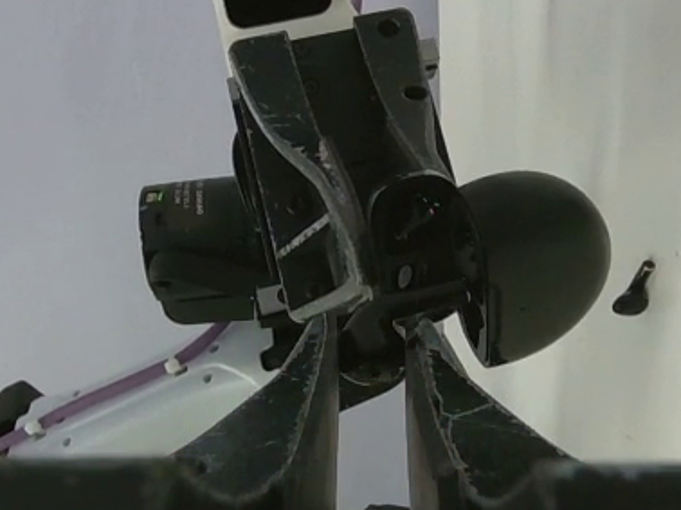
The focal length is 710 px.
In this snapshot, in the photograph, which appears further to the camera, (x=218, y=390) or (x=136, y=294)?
(x=136, y=294)

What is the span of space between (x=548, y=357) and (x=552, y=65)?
0.654 feet

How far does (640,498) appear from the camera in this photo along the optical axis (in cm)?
3.3

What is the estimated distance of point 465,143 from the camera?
0.64m

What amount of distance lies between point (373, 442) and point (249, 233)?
2.212ft

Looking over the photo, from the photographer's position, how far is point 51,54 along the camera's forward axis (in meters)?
0.71

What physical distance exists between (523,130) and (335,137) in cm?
29.1

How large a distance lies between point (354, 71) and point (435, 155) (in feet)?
0.21

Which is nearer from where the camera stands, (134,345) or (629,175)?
(629,175)

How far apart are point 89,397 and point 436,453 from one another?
0.37 metres

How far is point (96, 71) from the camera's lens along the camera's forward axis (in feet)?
2.36

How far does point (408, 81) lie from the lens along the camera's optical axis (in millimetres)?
232

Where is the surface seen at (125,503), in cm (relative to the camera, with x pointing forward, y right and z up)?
(3.4, -1.0, -1.2)

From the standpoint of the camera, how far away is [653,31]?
312mm

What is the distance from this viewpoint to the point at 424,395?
0.10 m

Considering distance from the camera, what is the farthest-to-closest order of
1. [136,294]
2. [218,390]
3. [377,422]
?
[377,422] → [136,294] → [218,390]

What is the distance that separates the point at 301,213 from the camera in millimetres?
236

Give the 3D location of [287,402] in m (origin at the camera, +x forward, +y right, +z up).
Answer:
(0.097, -0.007, -0.020)

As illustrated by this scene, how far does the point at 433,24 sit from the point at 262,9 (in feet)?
1.64

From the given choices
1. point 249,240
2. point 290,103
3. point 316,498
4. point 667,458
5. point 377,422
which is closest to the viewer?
point 316,498

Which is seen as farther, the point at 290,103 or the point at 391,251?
the point at 290,103

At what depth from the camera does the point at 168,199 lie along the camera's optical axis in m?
0.32

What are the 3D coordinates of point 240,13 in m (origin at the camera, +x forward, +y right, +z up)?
(0.266, -0.037, 0.091)
